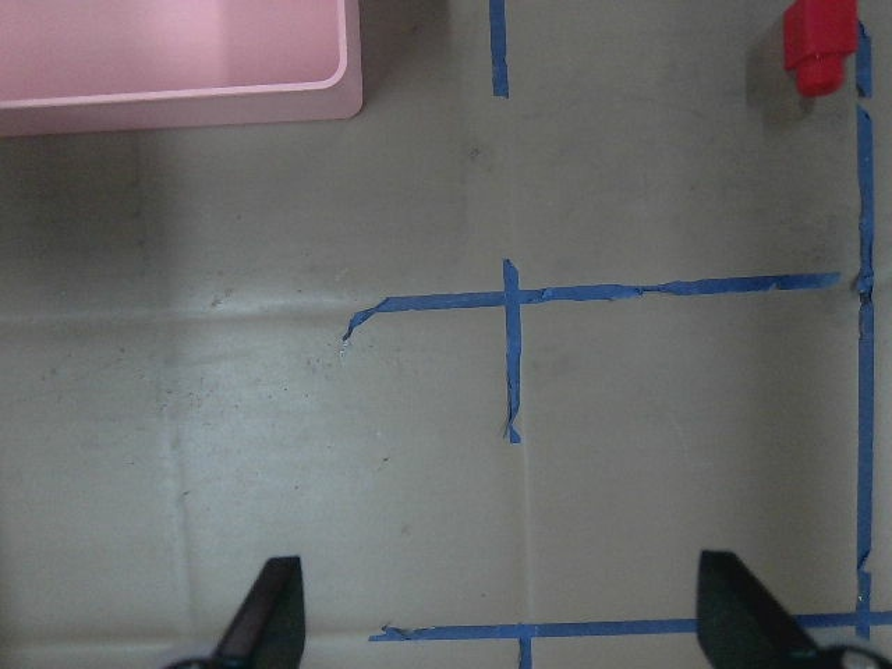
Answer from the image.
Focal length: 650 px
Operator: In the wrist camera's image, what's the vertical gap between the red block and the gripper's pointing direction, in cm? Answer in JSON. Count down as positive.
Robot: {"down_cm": -21.8}
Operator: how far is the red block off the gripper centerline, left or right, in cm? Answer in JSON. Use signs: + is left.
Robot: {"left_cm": -21.3}
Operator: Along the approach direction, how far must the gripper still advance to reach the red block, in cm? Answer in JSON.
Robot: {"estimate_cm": 26.0}
